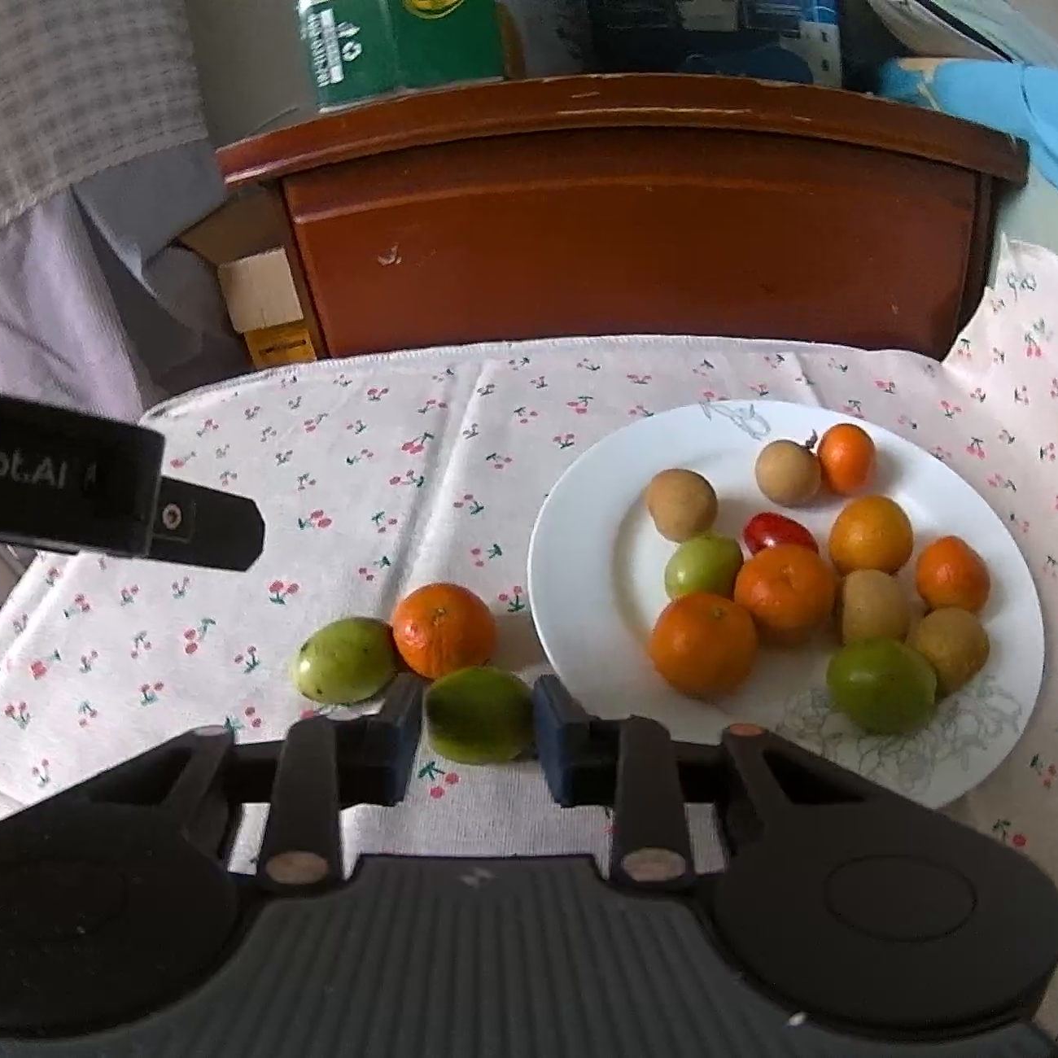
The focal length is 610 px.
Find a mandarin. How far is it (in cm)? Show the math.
Position in the image: (443, 627)
Opposite edges: (394, 642), (491, 615)
Span in pixels = √((491 − 394)² + (642 − 615)²) = 101 px
True span ≈ 3.2 cm
Depth = focal length × true span / span in pixels = 610 × 3.2 / 101 = 19.3 cm
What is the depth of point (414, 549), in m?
0.248
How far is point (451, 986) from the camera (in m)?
0.041
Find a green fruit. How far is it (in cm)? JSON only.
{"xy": [479, 714], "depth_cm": 13.4}
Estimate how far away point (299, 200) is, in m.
0.314
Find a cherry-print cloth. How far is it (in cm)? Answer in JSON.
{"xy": [336, 457], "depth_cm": 31.0}
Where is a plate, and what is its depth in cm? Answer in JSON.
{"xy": [978, 509], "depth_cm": 19.0}
